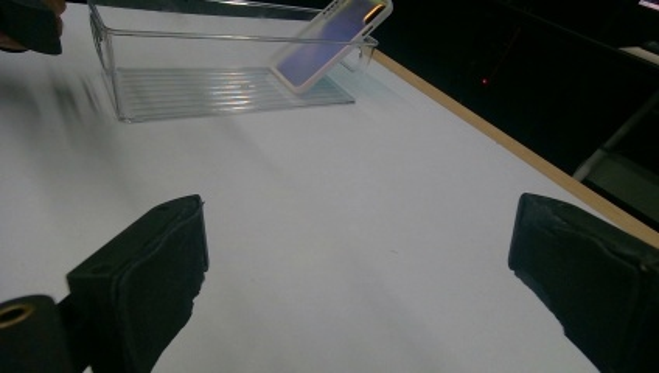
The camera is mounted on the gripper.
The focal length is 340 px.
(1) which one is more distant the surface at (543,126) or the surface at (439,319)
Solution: the surface at (543,126)
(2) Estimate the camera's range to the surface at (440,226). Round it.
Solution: 28 centimetres
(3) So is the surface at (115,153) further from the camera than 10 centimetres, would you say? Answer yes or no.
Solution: yes
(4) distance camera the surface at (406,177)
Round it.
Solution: 32 centimetres
